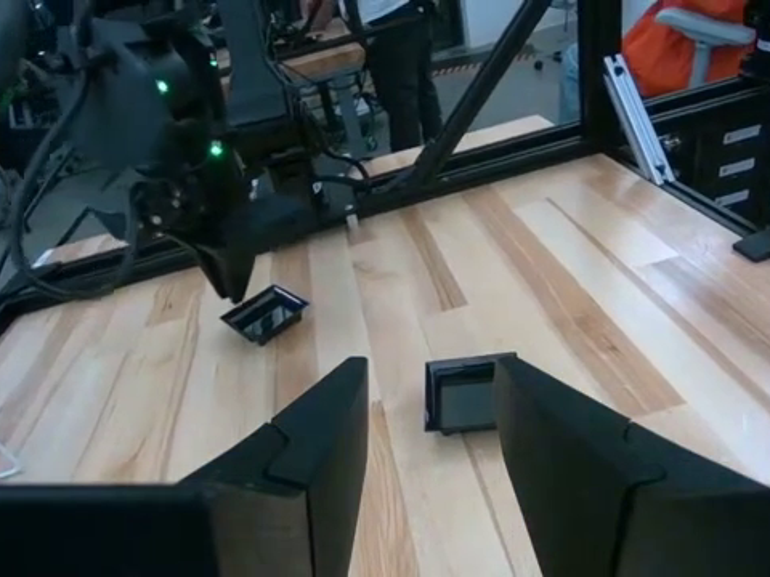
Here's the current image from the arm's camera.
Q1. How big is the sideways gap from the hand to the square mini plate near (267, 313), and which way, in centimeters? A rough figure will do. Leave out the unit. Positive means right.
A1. -12

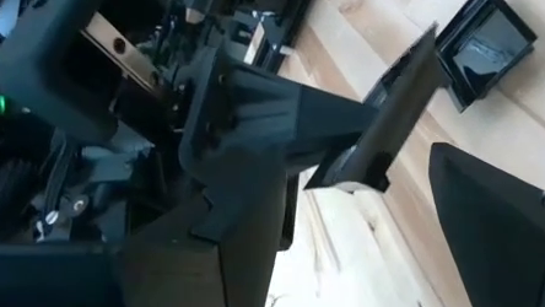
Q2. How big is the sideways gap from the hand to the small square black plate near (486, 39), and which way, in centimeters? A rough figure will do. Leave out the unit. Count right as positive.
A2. 9

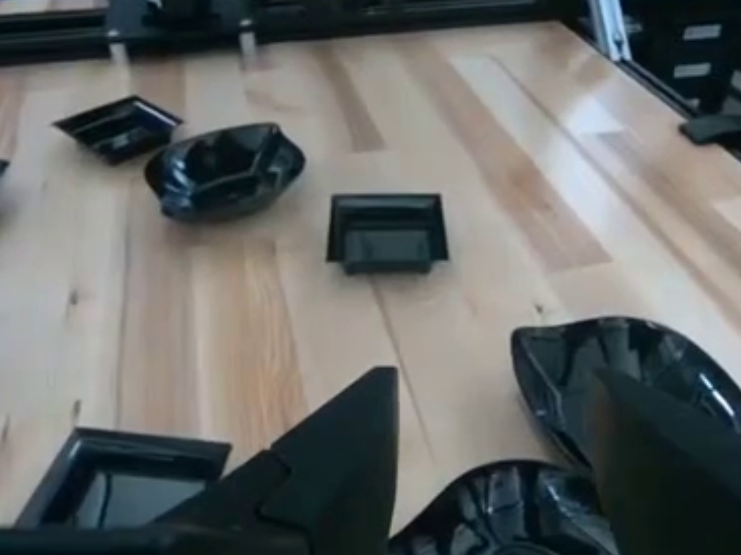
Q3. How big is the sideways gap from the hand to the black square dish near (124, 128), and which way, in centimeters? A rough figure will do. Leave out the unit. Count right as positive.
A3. -22

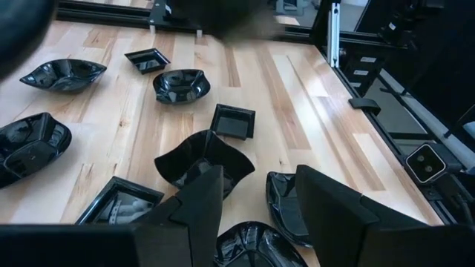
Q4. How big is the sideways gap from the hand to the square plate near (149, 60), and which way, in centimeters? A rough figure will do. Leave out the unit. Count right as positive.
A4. -18

